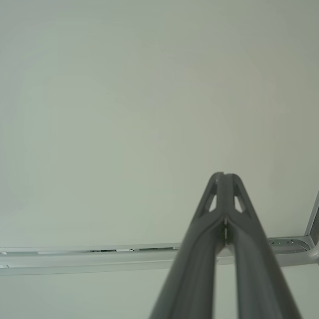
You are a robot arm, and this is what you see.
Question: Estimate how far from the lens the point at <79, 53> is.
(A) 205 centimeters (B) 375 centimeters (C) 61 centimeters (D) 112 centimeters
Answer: C

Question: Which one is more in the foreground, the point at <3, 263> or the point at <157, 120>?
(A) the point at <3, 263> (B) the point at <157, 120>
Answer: B

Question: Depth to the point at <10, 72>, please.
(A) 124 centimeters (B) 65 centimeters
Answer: B

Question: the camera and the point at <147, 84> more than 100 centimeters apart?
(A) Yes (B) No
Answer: B

